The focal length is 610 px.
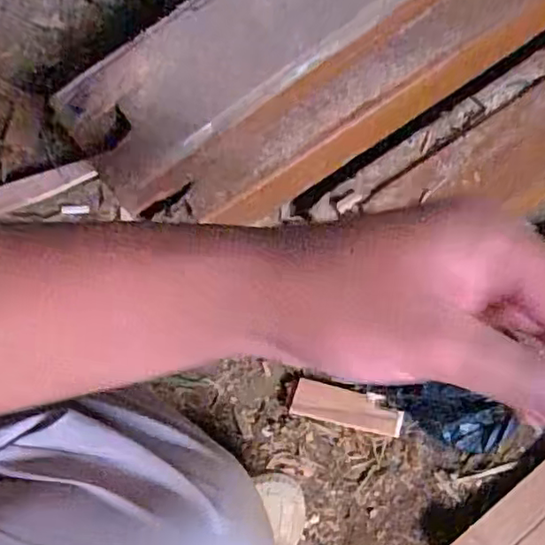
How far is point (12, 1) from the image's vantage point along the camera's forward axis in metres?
0.977

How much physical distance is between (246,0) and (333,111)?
12.3cm

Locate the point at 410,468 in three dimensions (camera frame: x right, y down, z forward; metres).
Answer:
(0.132, 0.188, 0.542)

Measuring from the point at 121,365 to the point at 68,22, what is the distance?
782 mm

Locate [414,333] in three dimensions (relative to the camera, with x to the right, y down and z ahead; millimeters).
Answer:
(50, 22, 207)

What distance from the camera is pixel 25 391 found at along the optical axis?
0.289 meters

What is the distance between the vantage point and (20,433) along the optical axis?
0.342 m

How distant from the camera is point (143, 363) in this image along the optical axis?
0.272m

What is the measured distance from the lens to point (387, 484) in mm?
534

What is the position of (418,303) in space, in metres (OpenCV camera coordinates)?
(0.052, 0.013, 0.211)

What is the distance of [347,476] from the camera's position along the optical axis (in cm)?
54.0

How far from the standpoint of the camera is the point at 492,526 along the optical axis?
0.479 metres

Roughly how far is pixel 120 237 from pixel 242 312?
0.058m

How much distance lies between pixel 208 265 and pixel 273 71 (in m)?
0.406

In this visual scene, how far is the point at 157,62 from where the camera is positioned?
0.630 m

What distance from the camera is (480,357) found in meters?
0.207
